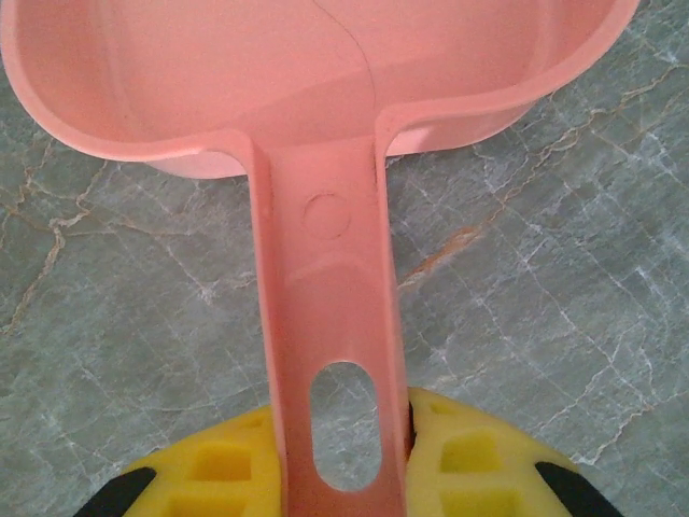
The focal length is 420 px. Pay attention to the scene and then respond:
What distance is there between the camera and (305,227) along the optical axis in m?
0.083

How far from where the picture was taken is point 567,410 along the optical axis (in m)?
0.138

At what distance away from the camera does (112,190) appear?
136 millimetres

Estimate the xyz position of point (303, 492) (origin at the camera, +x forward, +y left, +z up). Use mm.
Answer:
(78, 7, -43)

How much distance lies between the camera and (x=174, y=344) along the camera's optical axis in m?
0.141

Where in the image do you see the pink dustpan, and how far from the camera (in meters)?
[312,75], 0.115 meters

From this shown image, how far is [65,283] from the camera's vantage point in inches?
5.51

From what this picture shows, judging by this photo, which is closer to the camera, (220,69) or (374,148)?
(374,148)

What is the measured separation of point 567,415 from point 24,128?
0.200 meters

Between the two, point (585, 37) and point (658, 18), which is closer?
point (585, 37)

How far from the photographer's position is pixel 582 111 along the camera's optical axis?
12.7 cm

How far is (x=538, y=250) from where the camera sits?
5.22 inches

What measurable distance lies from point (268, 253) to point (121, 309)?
8.6 centimetres

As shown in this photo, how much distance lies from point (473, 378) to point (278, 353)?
0.084 m

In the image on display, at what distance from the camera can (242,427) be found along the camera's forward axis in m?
0.076

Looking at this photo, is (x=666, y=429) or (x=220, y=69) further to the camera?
(x=666, y=429)

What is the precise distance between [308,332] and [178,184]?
0.259 ft

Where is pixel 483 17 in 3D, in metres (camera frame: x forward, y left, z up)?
(0.112, -0.039, 0.064)
